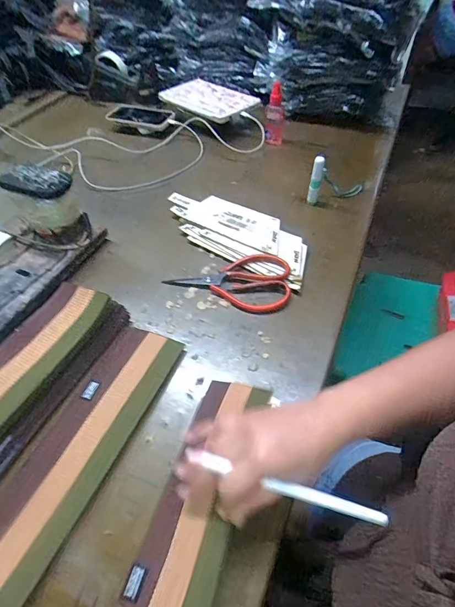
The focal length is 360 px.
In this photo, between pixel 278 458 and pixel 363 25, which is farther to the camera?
pixel 363 25

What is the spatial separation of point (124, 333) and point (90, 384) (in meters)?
0.073

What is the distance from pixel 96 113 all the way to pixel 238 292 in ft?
2.783

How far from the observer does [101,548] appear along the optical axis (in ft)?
1.052

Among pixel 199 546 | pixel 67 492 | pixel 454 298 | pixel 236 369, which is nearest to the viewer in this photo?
pixel 199 546

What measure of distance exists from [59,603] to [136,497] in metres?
0.094

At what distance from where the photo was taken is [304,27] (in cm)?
70.6

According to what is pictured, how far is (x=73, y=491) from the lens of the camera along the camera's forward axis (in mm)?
353

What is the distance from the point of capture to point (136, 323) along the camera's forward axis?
47.9 centimetres

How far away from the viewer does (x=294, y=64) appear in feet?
2.519

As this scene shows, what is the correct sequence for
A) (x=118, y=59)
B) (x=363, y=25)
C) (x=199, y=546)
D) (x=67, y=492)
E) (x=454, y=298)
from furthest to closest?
(x=118, y=59), (x=454, y=298), (x=363, y=25), (x=67, y=492), (x=199, y=546)

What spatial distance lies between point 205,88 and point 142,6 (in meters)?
0.278

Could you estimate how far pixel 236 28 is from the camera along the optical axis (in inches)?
33.27

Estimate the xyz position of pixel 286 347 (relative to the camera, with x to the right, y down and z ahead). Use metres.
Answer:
(0.073, 0.055, 0.449)

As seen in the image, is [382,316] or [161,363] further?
[382,316]

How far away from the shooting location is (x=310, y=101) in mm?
835

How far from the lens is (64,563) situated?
31.5 cm

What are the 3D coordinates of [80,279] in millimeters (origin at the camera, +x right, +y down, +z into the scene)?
(-218, -36, 533)

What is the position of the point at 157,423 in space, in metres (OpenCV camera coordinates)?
(-0.076, 0.130, 0.390)

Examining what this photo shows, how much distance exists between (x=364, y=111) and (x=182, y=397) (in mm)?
778

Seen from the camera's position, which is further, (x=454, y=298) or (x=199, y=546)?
(x=454, y=298)

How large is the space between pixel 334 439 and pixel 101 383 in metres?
0.262

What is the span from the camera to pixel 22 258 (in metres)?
0.535
